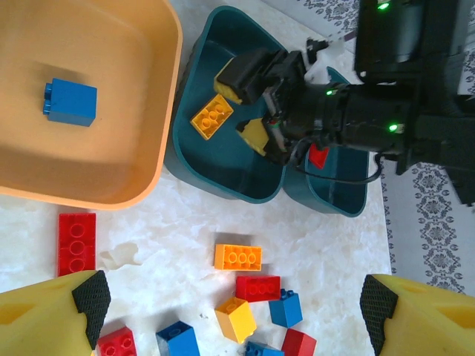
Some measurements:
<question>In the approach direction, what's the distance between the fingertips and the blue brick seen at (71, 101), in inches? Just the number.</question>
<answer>8.2</answer>
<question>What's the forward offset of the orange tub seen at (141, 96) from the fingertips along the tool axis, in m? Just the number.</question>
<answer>0.287</answer>
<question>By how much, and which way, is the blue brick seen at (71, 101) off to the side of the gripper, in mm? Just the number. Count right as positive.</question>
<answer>-154</answer>
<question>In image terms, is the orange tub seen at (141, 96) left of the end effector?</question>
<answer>yes</answer>
